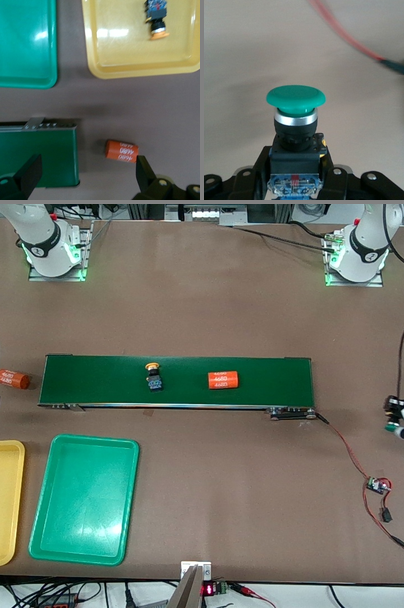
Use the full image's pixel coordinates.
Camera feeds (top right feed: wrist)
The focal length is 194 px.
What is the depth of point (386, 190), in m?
0.096
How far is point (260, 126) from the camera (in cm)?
26.3
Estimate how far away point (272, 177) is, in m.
0.126
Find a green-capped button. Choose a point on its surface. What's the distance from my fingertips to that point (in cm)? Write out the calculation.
Where the fingertips would meet: pixel (296, 156), depth ≈ 16.4 cm
Green-capped button: pixel (295, 98), depth ≈ 11.6 cm
Ahead = object depth - fingertip depth = 11.6 - 16.4 = -4.8 cm
Right of the fingertips ≈ 0.3 cm
Down from the fingertips ≈ -5.3 cm
Total distance = sqrt(ahead^2 + right^2 + down^2) = sqrt((-4.8)^2 + 0.3^2 + (-5.3)^2) = 7.2 cm
